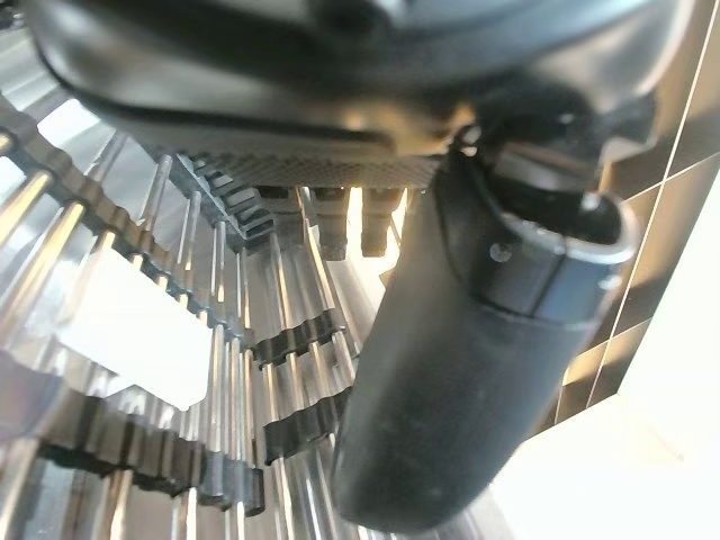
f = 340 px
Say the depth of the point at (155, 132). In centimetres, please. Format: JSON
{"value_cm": 5.6}
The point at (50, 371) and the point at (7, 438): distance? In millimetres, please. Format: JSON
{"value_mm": 24}
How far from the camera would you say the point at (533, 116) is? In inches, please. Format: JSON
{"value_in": 1.9}
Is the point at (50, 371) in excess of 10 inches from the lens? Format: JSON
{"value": false}
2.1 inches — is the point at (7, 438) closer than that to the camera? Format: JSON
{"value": false}
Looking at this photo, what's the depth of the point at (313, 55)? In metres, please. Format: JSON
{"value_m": 0.045}
